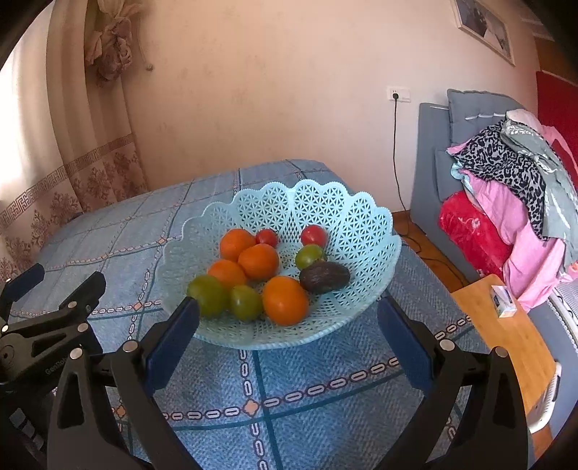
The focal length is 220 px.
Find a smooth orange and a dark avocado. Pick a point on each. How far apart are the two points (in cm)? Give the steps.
Smooth orange: at (285, 300), depth ≈ 16.0 cm
Dark avocado: at (324, 276), depth ≈ 17.2 cm
Difference in the image plane ≈ 3.4 cm
Depth difference = 17.2 − 16.0 = 1.2 cm
Straight-line distance = √(difference in the image plane² + depth difference²) = √(3.4² + 1.2²) = 3.6 cm
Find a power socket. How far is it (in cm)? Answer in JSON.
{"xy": [404, 93], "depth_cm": 101.1}
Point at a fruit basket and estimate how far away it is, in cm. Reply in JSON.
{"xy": [362, 242], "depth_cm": 21.1}
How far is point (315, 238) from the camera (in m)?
0.231
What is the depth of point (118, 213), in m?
0.431
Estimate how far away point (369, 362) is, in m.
0.137
